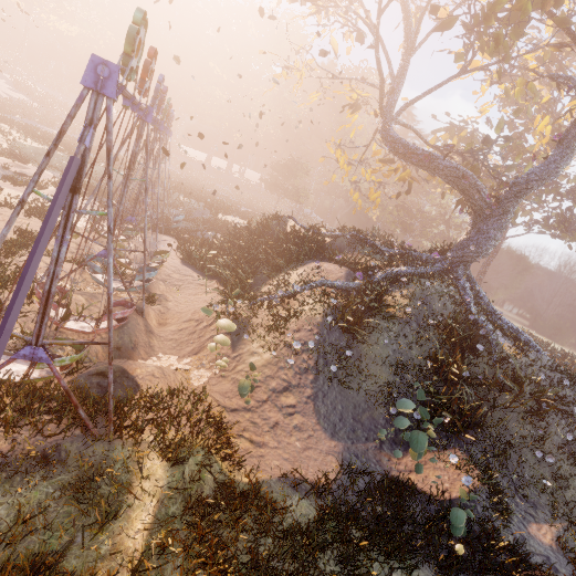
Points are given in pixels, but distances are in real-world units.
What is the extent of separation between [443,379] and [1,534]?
11867mm

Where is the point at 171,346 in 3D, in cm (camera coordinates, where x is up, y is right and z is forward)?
(-201, -391, 1233)

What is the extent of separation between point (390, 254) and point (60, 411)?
53.6 ft

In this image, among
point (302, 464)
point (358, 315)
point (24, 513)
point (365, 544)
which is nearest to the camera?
point (24, 513)

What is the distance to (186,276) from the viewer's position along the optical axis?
58.4 feet

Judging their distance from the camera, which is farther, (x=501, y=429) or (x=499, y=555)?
(x=501, y=429)

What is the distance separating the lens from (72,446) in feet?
21.6

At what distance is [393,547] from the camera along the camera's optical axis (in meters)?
6.86

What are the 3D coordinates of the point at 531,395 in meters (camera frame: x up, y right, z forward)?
(-3.59, 8.14, 11.27)

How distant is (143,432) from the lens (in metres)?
7.38

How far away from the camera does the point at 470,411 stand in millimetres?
11081

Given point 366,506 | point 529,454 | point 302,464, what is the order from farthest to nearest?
1. point 529,454
2. point 302,464
3. point 366,506

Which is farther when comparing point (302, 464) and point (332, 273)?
point (332, 273)

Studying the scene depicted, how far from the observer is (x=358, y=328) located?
12.8 metres

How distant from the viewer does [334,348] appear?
12528mm

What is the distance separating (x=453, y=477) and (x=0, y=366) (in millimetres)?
10571

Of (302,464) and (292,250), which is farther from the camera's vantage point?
(292,250)

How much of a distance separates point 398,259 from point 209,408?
1340cm

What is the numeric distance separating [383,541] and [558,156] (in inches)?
690

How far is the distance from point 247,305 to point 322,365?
3632 mm

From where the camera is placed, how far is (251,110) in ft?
246

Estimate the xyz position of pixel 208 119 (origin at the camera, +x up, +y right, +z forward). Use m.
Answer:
(34.29, -15.99, 73.74)

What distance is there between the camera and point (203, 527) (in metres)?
6.62
